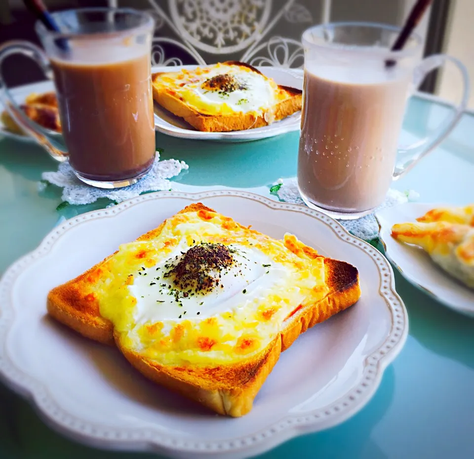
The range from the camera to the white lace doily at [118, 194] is 48.9 cm.
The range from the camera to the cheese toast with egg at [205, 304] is 37.0 cm.
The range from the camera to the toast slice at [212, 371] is 34.9 cm.
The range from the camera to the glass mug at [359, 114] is 42.1 cm.
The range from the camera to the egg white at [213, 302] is 37.2 cm.
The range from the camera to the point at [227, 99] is 57.0 cm.
